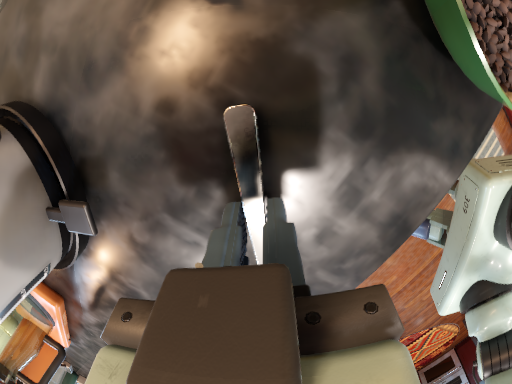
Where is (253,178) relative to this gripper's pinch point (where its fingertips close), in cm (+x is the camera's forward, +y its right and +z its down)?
(-1.9, -0.2, -2.5)

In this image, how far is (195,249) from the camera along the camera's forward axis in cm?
18.8

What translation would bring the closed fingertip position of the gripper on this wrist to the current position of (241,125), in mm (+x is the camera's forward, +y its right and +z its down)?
(-33, -8, -53)

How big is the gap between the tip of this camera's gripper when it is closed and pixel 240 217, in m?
0.020

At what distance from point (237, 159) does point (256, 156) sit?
11 mm

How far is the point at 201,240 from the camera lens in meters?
0.183

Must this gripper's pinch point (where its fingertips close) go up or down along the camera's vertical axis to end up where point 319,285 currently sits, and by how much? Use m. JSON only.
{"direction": "down", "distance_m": 0.069}

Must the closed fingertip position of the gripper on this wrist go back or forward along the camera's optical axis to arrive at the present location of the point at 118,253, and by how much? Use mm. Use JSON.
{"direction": "forward", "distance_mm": 38}

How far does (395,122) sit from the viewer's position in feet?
0.448

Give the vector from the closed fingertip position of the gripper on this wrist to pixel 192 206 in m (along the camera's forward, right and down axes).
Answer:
(0.012, -0.047, -0.007)

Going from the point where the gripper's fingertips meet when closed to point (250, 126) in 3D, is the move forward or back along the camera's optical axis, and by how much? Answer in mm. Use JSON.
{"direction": "back", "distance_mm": 33}

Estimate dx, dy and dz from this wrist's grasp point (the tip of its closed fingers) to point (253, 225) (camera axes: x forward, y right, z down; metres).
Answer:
(-0.004, -0.002, 0.005)

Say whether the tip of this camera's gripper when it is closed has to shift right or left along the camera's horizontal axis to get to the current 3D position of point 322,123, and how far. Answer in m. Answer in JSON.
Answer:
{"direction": "right", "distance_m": 0.041}

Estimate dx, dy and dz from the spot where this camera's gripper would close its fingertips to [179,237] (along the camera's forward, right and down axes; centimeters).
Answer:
(2.5, -6.2, 1.9)

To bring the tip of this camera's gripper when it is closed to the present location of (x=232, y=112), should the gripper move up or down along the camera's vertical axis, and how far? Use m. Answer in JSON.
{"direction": "up", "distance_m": 0.059}

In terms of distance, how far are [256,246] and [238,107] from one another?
92 millimetres

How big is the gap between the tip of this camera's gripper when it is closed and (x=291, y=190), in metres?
0.030

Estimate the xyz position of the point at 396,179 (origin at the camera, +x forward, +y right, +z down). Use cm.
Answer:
(15.5, 10.4, -0.9)

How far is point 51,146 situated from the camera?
13.2cm
